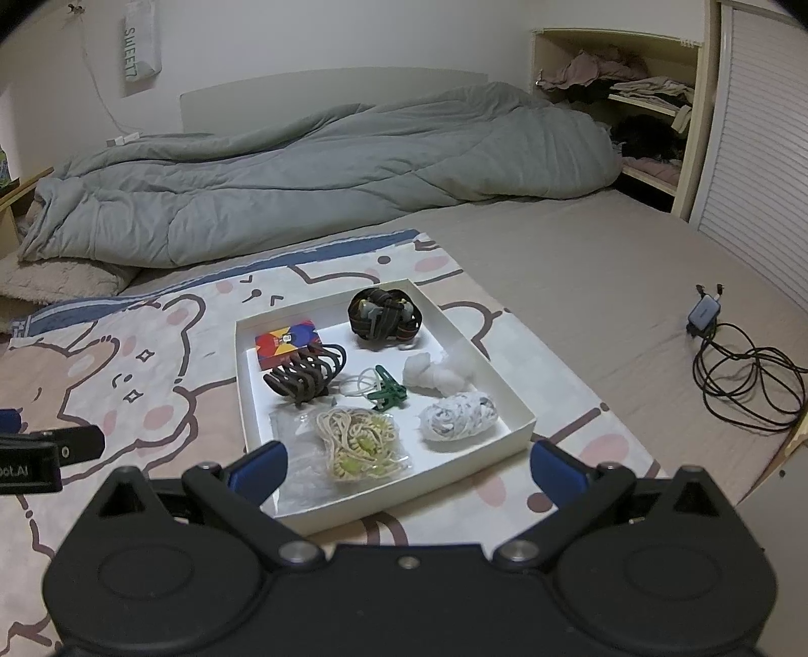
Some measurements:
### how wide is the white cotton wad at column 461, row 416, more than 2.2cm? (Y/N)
Y

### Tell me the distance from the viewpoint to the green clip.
Close to 42.5cm.

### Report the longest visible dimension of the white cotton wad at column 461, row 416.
My estimate is 8.1cm.

